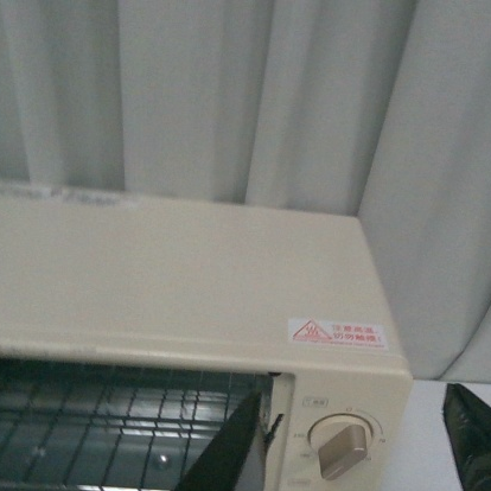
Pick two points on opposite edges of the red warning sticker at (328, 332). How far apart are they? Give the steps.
Physical size ≈ 5.7 cm
Opposite edges: (289, 329), (386, 338)
Apparent size = sqrt((386 - 289)^2 + (338 - 329)^2) = 97 px
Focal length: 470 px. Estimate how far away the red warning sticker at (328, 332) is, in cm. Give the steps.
Distance from the camera = focal length * physical size / apparent size = 470 * 5.7 / 97 = 27.6 cm
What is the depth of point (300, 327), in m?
0.274
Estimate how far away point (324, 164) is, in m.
0.397
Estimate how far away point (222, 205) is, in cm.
40.8
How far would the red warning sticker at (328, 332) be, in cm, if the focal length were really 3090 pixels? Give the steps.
Distance from the camera = focal length * physical size / apparent size = 3090 * 5.7 / 97 = 181.6 cm
